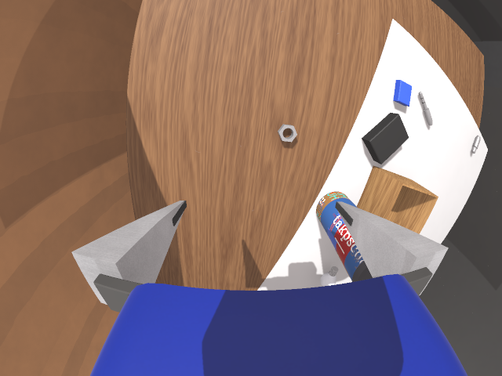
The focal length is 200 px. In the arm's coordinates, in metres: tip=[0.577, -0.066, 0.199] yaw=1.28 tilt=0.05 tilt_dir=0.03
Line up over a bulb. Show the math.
Bulb: pixel (329, 277)
Going straight down, the gripper lands at: (255, 159)
Offset right in the picture ≈ 0.138 m
Offset up in the picture ≈ -0.203 m
Picture right, in the arm's axes = (cos(yaw), sin(yaw)) = (cos(1.28), sin(1.28)) = (0.287, 0.958)
Picture up, in the arm's axes = (-sin(yaw), cos(yaw)) = (-0.958, 0.287)
Move = offset right · picture right + offset up · picture up = 0.138 · (0.287, 0.958) + (-0.203) · (-0.958, 0.287) = (0.234, 0.074) m
Target = tip + move = (0.577, -0.066) + (0.234, 0.074) = (0.811, 0.008) m
Distance to move = √(0.234² + 0.074²) = 0.245 m
Lined up before the move (within 0.02 m)? 0.245 ≥ 0.02, so no
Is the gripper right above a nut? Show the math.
Nut: pixel (291, 136)
Going straight down, the gripper lands at: (255, 159)
Offset right in the picture ≈ 0.041 m
Offset up in the picture ≈ 0.032 m
Picture right, in the arm's axes = (cos(yaw), sin(yaw)) = (cos(1.28), sin(1.28)) = (0.287, 0.958)
Picture up, in the arm's axes = (-sin(yaw), cos(yaw)) = (-0.958, 0.287)
Move = offset right · picture right + offset up · picture up = 0.041 · (0.287, 0.958) + 0.032 · (-0.958, 0.287) = (-0.019, 0.048) m
Target = tip + move = (0.577, -0.066) + (-0.019, 0.048) = (0.558, -0.018) m
Distance to move = √((-0.019)² + 0.048²) = 0.052 m
Lined up (within 0.02 m)? 0.052 ≥ 0.02, so no
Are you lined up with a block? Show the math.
Block: pixel (386, 138)
Going straight down, the gripper lands at: (255, 159)
Offset right in the picture ≈ 0.169 m
Offset up in the picture ≈ 0.044 m
Picture right, in the arm's axes = (cos(yaw), sin(yaw)) = (cos(1.28), sin(1.28)) = (0.287, 0.958)
Picture up, in the arm's axes = (-sin(yaw), cos(yaw)) = (-0.958, 0.287)
Move = offset right · picture right + offset up · picture up = 0.169 · (0.287, 0.958) + 0.044 · (-0.958, 0.287) = (0.006, 0.175) m
Target = tip + move = (0.577, -0.066) + (0.006, 0.175) = (0.583, 0.109) m
Distance to move = √(0.006² + 0.175²) = 0.175 m
Lined up (within 0.02 m)? 0.175 ≥ 0.02, so no
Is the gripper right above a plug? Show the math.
Plug: pixel (426, 110)
Going straight down, the gripper lands at: (255, 159)
Offset right in the picture ≈ 0.263 m
Offset up in the picture ≈ 0.098 m
Picture right, in the arm's axes = (cos(yaw), sin(yaw)) = (cos(1.28), sin(1.28)) = (0.287, 0.958)
Picture up, in the arm's axes = (-sin(yaw), cos(yaw)) = (-0.958, 0.287)
Move = offset right · picture right + offset up · picture up = 0.263 · (0.287, 0.958) + 0.098 · (-0.958, 0.287) = (-0.018, 0.280) m
Target = tip + move = (0.577, -0.066) + (-0.018, 0.280) = (0.559, 0.214) m
Distance to move = √((-0.018)² + 0.280²) = 0.281 m
Lined up (within 0.02 m)? 0.281 ≥ 0.02, so no
